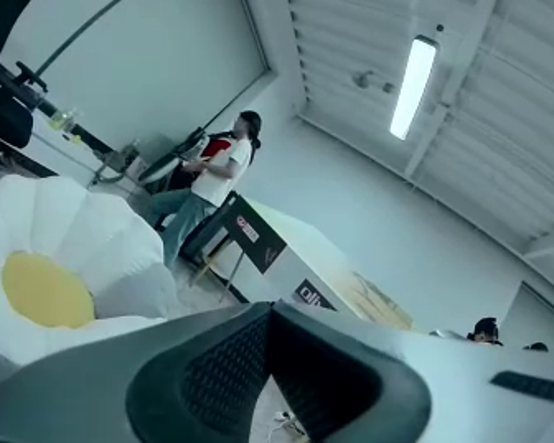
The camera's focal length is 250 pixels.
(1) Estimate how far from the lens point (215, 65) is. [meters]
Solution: 2.124 m
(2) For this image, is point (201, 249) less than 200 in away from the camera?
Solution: Yes
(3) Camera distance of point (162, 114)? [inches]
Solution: 81.0 in
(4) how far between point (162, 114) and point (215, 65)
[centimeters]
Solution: 73.5 cm
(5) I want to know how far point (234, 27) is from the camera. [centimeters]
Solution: 197.2 cm
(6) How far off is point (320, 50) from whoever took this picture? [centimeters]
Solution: 224.4 cm
